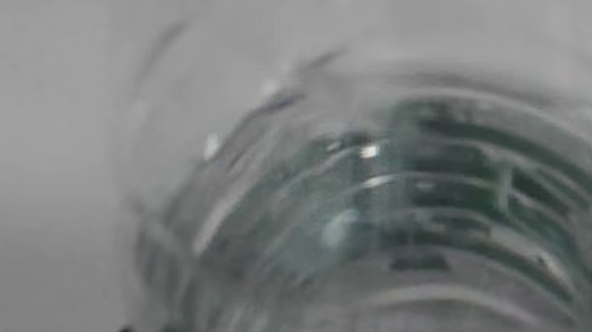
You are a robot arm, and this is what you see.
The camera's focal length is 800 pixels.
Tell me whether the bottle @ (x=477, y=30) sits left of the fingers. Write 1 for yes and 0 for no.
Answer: 0
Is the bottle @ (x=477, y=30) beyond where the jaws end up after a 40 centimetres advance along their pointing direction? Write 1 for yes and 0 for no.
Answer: 0
